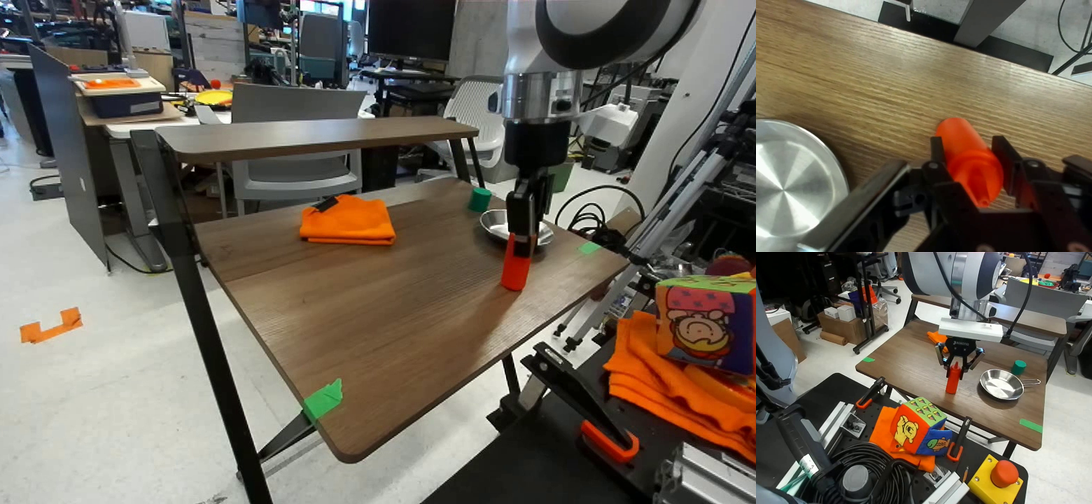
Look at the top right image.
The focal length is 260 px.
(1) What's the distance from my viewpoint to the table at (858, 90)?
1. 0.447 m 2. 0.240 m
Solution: 2
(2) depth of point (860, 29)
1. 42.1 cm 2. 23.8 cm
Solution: 2
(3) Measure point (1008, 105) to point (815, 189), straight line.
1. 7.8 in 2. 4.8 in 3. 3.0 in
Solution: 1
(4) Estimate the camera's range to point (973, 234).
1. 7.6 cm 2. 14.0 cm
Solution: 1
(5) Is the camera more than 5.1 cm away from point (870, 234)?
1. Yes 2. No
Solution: 1
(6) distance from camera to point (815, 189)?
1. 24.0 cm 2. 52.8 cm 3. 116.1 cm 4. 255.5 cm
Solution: 1
